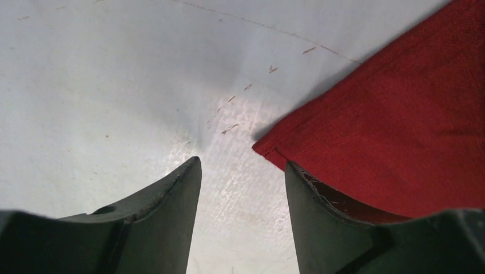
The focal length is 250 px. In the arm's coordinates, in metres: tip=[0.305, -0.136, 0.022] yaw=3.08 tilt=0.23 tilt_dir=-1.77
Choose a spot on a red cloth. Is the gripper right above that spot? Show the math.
Red cloth: at (386, 137)
Going straight down, the gripper lands at: (240, 154)
Error right in the picture: about 0.088 m
Error up in the picture: about 0.014 m
Picture right, in the arm's axes = (cos(yaw), sin(yaw)) = (cos(3.08), sin(3.08)) = (-0.998, 0.062)
Picture up, in the arm's axes = (-sin(yaw), cos(yaw)) = (-0.062, -0.998)
Move = error right * picture right + error up * picture up = 0.088 * (-0.998, 0.062) + 0.014 * (-0.062, -0.998) = (-0.089, -0.009) m
Goal = tip + move = (0.305, -0.136) + (-0.089, -0.009) = (0.216, -0.145) m
Length of the move = sqrt((-0.089)^2 + (-0.009)^2) = 0.089 m
Lined up (within 0.02 m)? 0.089 >= 0.02, so no
